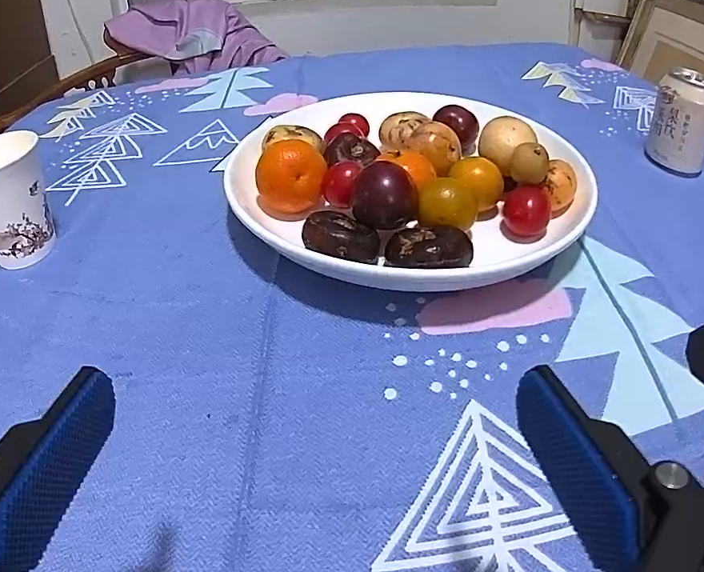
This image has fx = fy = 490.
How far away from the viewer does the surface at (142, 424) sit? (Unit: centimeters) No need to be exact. 21
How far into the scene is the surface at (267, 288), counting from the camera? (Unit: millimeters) 281
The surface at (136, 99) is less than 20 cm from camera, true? No
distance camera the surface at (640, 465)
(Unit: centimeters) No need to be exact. 7
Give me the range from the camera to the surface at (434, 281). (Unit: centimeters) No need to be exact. 24
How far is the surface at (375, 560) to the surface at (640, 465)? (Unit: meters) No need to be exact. 0.12
